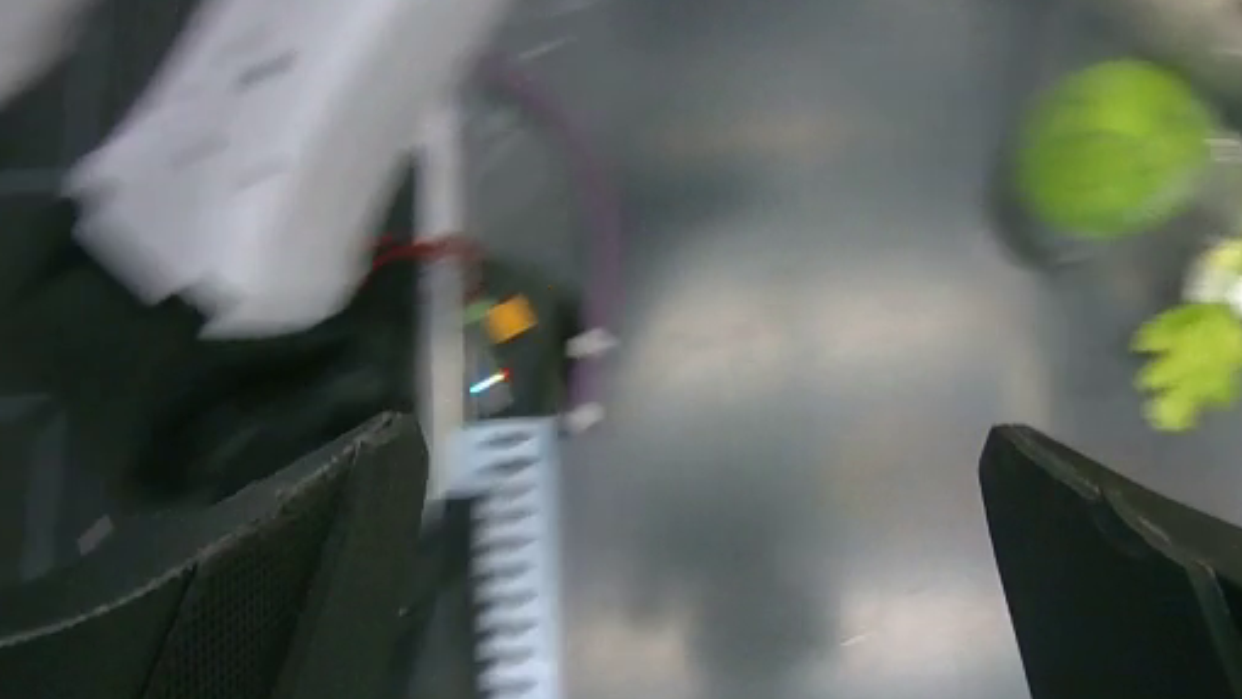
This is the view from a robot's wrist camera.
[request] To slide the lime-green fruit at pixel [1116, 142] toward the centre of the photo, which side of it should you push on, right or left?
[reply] Right.
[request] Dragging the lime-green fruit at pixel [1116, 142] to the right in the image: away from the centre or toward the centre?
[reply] Away from the centre.
